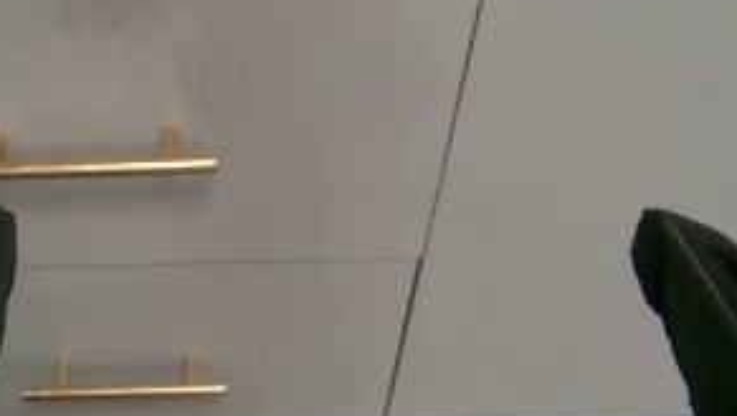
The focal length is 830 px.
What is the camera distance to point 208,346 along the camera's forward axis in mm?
661

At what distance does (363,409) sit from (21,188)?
39.8 cm

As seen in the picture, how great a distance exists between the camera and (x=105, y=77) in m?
0.453

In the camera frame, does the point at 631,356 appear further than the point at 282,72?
Yes

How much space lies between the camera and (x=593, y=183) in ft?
1.933

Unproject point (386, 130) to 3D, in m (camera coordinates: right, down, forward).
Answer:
(0.009, -0.048, 0.521)

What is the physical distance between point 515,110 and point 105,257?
294 millimetres

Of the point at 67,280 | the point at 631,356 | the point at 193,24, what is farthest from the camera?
the point at 631,356

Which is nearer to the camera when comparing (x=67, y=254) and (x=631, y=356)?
(x=67, y=254)

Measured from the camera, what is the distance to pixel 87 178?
50.7 centimetres

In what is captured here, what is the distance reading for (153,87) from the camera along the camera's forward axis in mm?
463

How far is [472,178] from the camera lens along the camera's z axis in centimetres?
56.8

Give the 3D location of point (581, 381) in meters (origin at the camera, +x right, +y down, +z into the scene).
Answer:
(0.192, 0.160, 0.781)

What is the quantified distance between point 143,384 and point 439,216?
0.967ft

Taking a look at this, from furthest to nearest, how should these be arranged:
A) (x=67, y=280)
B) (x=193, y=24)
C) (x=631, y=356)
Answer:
1. (x=631, y=356)
2. (x=67, y=280)
3. (x=193, y=24)

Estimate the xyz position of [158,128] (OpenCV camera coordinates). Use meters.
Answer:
(-0.126, -0.048, 0.486)

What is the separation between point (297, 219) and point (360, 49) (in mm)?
147

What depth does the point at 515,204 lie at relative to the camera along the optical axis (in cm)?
59.3

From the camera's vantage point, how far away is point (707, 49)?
0.515m

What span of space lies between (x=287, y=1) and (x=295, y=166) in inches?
4.82

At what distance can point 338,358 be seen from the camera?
709 mm

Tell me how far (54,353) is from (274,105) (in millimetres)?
311

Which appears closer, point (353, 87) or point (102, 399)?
point (353, 87)
